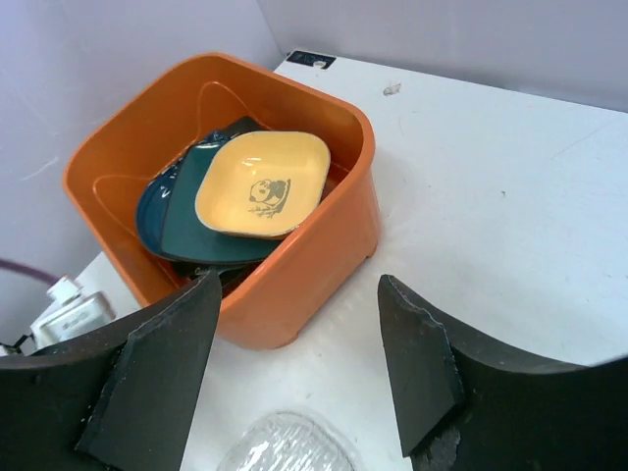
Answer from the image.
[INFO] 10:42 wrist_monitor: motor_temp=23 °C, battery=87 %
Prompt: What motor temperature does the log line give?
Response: The log line gives a motor temperature of 23 °C.

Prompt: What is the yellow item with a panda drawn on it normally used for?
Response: It is normally used for holding or serving food.

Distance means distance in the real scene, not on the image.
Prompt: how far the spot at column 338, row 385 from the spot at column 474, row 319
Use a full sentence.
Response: The actual distance between the spot at column 338, row 385 and the spot at column 474, row 319 is close to 0.160m.

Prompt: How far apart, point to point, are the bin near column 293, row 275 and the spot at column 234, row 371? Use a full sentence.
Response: The vector from the bin near column 293, row 275 to the spot at column 234, row 371 has a length of 0.182m.

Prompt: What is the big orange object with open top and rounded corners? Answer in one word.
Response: Bin

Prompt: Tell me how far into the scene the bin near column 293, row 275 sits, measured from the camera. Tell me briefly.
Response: The depth of the bin near column 293, row 275 is 0.351m.

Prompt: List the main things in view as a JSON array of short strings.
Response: ["orange bin", "yellow plate with a panda drawing", "dark green dish", "dark blue dish", "clear ridged object", "white connector-like piece", "black gripper fingers", "white table"]

